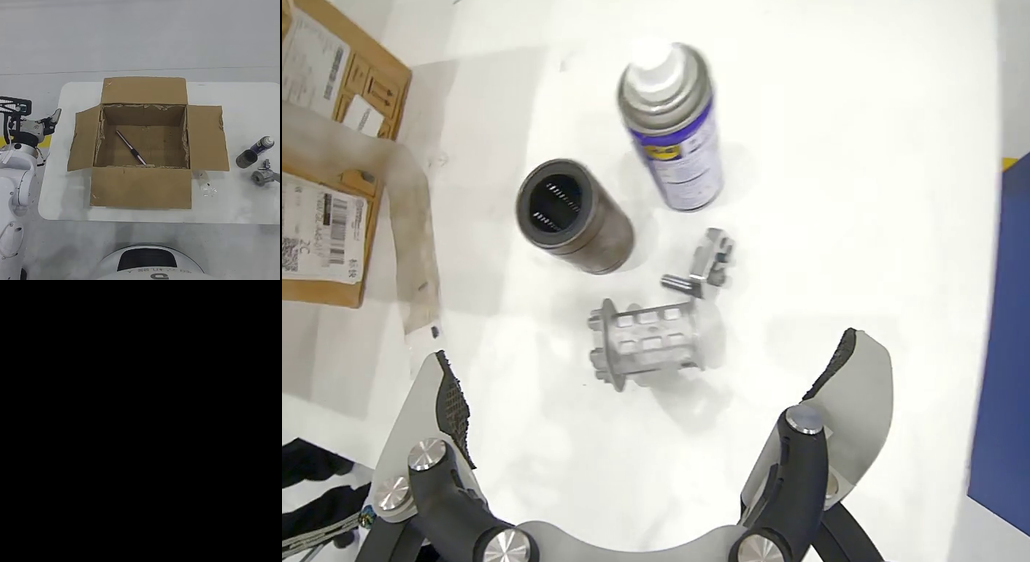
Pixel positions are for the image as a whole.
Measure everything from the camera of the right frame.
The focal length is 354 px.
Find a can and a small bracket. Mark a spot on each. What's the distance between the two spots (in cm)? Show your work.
Can: at (672, 143), depth ≈ 15.7 cm
Small bracket: at (711, 263), depth ≈ 21.1 cm
Gap across the image ≈ 5.3 cm
Depth gap = 21.1 - 15.7 = 5.4 cm
Straight-line distance = √(gap across the image² + depth gap²) = √(5.3² + 5.4²) = 7.6 cm
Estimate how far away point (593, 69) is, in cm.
26.9
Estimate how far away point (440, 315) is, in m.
0.290
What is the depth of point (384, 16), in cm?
33.9
